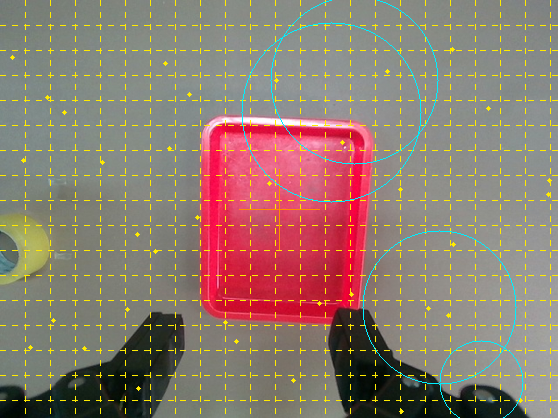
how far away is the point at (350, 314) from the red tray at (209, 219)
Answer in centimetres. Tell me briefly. 39.2 cm or so.
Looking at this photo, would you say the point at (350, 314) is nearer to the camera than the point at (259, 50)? Yes.
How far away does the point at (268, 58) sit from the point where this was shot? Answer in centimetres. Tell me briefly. Close to 53.0 cm.
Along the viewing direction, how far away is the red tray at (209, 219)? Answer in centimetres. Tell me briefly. Depth: 54.9 cm.
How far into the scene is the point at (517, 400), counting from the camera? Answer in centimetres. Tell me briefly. 60.8 cm from the camera.
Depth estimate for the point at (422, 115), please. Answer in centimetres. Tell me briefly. It's about 53.7 cm away.
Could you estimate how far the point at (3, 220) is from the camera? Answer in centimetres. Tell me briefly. Around 54.2 cm.
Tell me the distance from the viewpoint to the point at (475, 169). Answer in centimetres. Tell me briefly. I'd say 54.8 cm.
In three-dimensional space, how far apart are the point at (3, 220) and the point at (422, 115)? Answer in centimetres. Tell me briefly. Just about 69.8 cm.
